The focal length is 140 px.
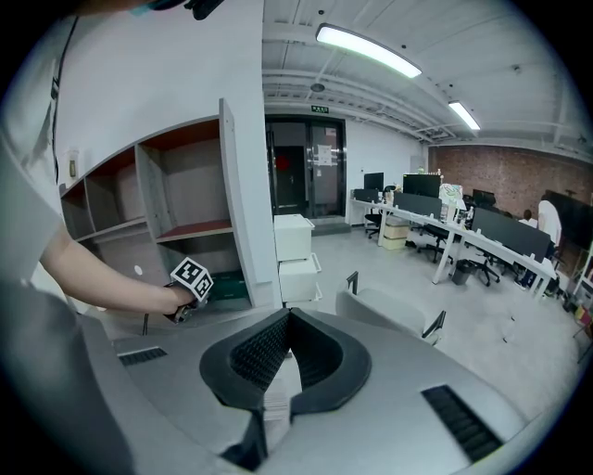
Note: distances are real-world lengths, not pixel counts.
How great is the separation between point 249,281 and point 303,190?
3.022 m

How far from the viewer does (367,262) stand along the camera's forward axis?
2031mm

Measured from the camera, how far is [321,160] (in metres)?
2.946

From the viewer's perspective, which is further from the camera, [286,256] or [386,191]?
[386,191]

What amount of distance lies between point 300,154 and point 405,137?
329.3 cm

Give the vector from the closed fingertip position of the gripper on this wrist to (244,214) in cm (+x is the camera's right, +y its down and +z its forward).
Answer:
(-16.8, -13.4, 35.4)

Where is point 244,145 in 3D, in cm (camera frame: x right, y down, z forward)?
(-16.3, -29.7, 38.5)

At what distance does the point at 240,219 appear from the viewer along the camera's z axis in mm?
395

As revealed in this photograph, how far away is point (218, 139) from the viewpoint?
35.5 centimetres

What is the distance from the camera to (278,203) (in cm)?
317.0

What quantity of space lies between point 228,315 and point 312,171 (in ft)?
10.569

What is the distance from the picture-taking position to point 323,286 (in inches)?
62.39

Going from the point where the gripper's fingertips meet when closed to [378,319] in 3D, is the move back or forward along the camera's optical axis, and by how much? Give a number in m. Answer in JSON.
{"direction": "forward", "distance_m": 0.213}

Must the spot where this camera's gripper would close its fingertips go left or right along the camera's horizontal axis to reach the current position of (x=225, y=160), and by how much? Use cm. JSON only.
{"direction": "left", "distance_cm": 15.5}

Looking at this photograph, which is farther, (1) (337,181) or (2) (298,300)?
(1) (337,181)

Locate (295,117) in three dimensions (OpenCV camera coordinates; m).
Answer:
(-0.003, -2.609, 2.470)

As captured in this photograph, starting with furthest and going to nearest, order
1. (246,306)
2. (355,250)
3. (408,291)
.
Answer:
(355,250) > (408,291) > (246,306)

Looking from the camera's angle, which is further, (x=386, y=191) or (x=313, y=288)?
(x=386, y=191)

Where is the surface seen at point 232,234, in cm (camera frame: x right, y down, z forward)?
(-22.5, -1.5, 47.5)

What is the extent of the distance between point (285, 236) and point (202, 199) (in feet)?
2.038

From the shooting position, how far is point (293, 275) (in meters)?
0.935

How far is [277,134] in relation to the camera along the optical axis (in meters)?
2.618

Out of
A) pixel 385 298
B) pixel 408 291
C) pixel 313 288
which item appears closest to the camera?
pixel 385 298

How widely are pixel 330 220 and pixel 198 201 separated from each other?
3225mm

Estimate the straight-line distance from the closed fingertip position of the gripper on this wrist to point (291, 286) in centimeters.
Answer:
91.2

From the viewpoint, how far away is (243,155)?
39.6 cm

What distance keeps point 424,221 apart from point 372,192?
1.279m
